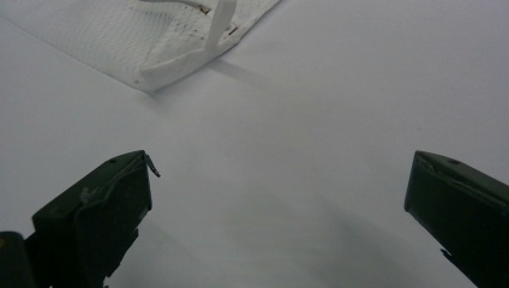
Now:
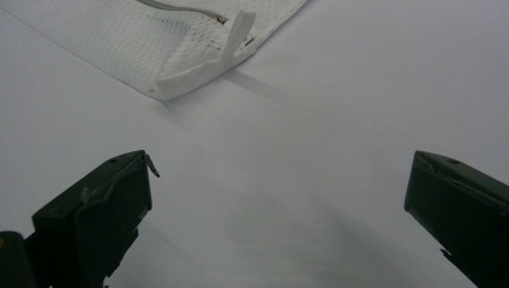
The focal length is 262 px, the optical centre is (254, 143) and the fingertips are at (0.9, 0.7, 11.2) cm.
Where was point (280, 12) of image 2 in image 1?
[263, 1]
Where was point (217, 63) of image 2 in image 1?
[201, 52]
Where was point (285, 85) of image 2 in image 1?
[269, 73]
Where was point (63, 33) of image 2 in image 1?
[45, 27]
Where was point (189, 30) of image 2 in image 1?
[172, 21]
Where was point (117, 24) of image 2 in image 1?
[100, 17]
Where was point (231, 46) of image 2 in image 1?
[213, 35]
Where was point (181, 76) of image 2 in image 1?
[165, 65]
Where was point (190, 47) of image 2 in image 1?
[173, 37]
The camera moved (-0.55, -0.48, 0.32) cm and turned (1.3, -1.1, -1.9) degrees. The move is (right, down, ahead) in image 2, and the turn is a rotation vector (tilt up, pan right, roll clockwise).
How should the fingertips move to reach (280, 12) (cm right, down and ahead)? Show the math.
Same point in image 1: (263, 1)
Lens distortion: small
With the camera's turn undone = (263, 1) rotated by (-1.3, 1.1, 1.9) degrees = (272, 9)
Shift in x = 272 - 280 = -8 px, too small to triangulate
Estimated depth ≈ 21.7 cm
Right of the camera ≈ 2.2 cm
Down from the camera ≈ -11.0 cm
From the fingertips = (right, down, depth) - fingertips = (2.2, -11.0, 21.7) - (0.9, 0.7, 11.2) = (1.3, -11.7, 10.5) cm
Is that point where the fingertips would close? no
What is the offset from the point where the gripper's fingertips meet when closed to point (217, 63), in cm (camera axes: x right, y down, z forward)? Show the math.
Same point in image 1: (201, 52)
Lens distortion: small
With the camera's turn undone = (201, 52) rotated by (-1.3, 1.1, 1.9) degrees = (210, 57)
Shift in x = 210 - 217 = -7 px, too small to triangulate
Estimated depth ≈ 17.4 cm
Right of the camera = (x - centre x) × depth / focal length = (217 - 254) × 17.4 / 262 = -2.5 cm
Down from the camera = (y - centre y) × depth / focal length = (63 - 143) × 17.4 / 262 = -5.3 cm
From the fingertips = (right, down, depth) - fingertips = (-2.5, -5.3, 17.4) - (0.9, 0.7, 11.2) = (-3.4, -6.0, 6.2) cm
Is that point where the fingertips would close? no
